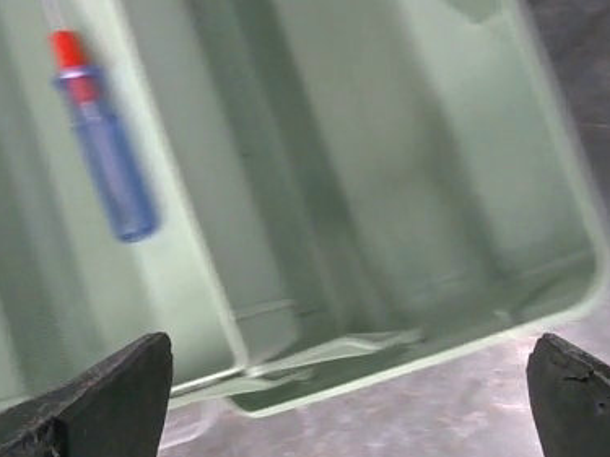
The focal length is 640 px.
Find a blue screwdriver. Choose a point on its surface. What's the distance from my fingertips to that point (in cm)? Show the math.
Where the fingertips would meet: pixel (347, 351), depth ≈ 14.9 cm
Blue screwdriver: pixel (108, 152), depth ≈ 32.9 cm
Ahead = object depth − fingertip depth = 32.9 − 14.9 = 18.0 cm
Right of the fingertips ≈ -12.7 cm
Down from the fingertips ≈ -8.2 cm
Distance = √(ahead² + right² + down²) = √(18.0² + (-12.7)² + (-8.2)²) = 23.5 cm
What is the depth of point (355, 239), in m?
0.413
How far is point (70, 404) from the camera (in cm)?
10.2
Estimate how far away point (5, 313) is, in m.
0.317
